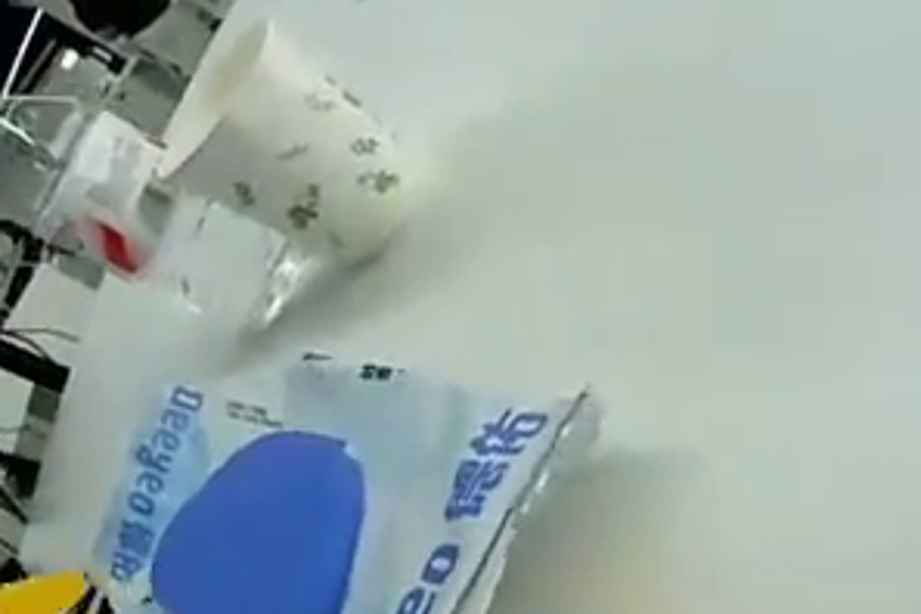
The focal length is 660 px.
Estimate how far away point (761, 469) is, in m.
0.106
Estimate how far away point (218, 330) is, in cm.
34.4
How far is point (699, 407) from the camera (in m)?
0.121
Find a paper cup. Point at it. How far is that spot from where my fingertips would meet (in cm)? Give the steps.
Where the fingertips would meet: pixel (442, 608), depth ~ 12.8 cm
Paper cup: pixel (271, 141), depth ~ 19.6 cm
Forward = object depth - fingertip depth = 19.6 - 12.8 = 6.8 cm
Right of the fingertips ~ -4.8 cm
Down from the fingertips ~ -11.8 cm
Total distance = sqrt(forward**2 + right**2 + down**2) = sqrt(6.8**2 + (-4.8)**2 + (-11.8)**2) = 14.4 cm
